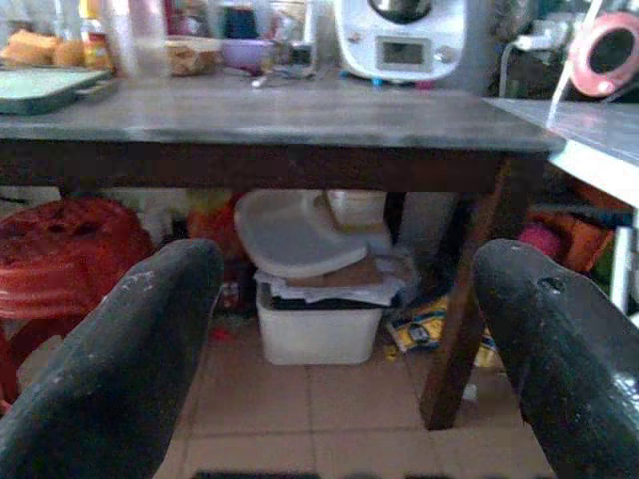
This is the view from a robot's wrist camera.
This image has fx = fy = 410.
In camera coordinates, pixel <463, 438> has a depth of 0.925 meters.
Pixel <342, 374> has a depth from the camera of 1.060 meters.
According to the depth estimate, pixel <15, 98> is 0.513 meters from the camera.
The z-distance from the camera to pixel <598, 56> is 0.790 meters.
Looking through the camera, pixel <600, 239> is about 0.977 meters away.
